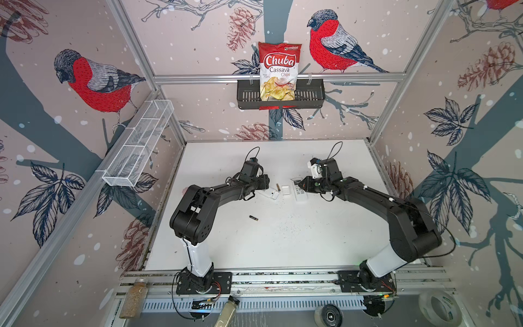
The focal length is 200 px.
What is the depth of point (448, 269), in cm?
77.6
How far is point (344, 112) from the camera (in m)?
1.14
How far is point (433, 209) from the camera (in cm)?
81.5
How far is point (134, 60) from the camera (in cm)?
85.9
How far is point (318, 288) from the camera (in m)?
0.74
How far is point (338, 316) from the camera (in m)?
0.59
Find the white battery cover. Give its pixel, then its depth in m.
(285, 190), 1.013 m
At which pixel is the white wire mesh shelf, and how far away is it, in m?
(136, 145), 0.785 m
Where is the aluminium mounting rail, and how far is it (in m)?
(288, 282), 0.756 m
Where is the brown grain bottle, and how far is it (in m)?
(131, 308), 0.665 m
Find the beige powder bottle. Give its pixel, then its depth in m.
(226, 317), 0.650 m
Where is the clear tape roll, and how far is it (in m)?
(437, 307), 0.712 m
